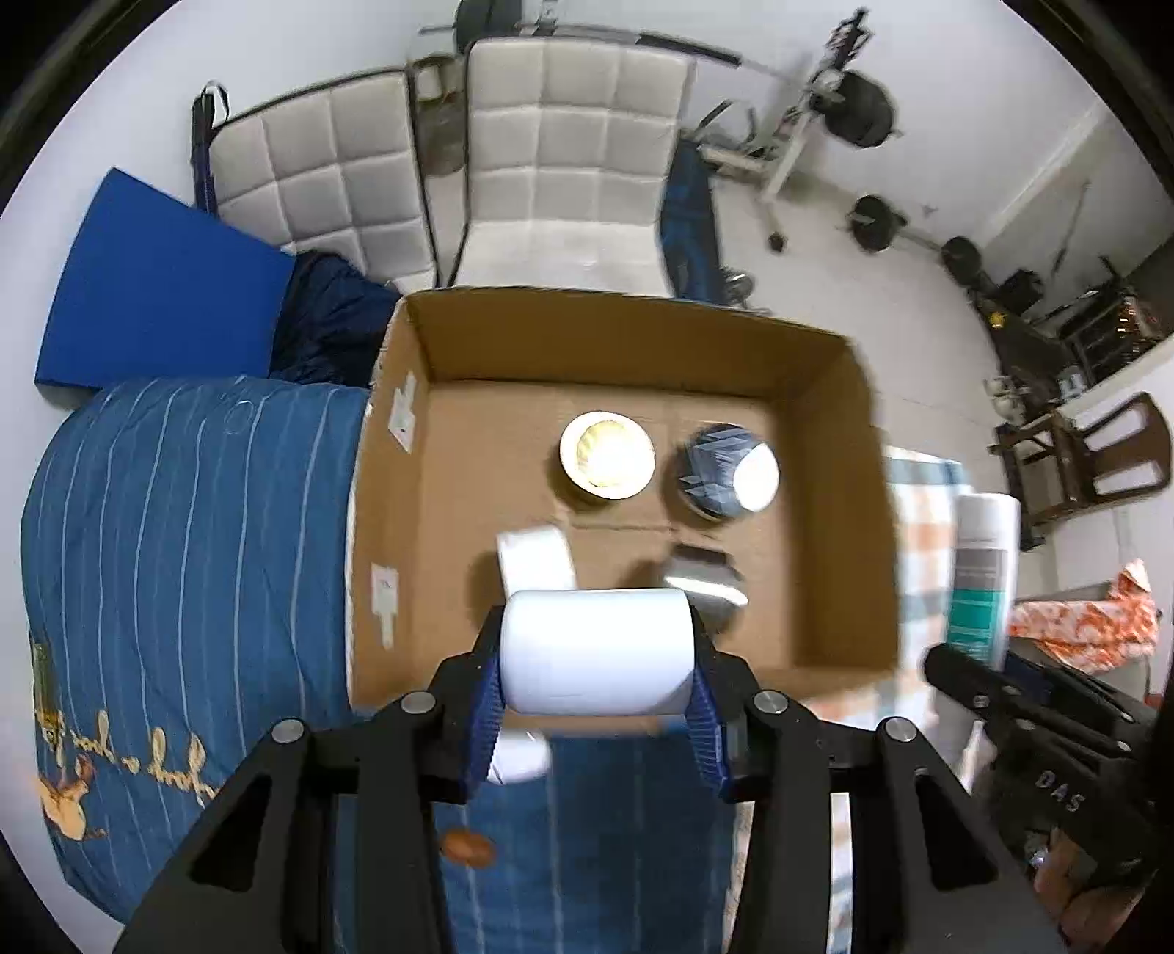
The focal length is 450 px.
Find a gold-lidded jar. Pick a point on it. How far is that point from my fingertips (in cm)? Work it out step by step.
Where the fingertips would meet: at (589, 614), depth ≈ 13.1 cm
Gold-lidded jar: at (607, 453), depth ≈ 32.1 cm
Ahead = object depth - fingertip depth = 32.1 - 13.1 = 19.0 cm
Right of the fingertips ≈ 1.3 cm
Down from the fingertips ≈ -6.6 cm
Total distance = √(ahead² + right² + down²) = √(19.0² + 1.3² + (-6.6)²) = 20.2 cm
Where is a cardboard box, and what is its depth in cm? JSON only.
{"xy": [844, 514], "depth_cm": 30.1}
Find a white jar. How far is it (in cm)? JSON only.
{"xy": [596, 652], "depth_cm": 9.2}
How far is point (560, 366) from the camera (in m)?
0.34
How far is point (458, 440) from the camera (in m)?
0.34
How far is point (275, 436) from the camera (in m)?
0.31
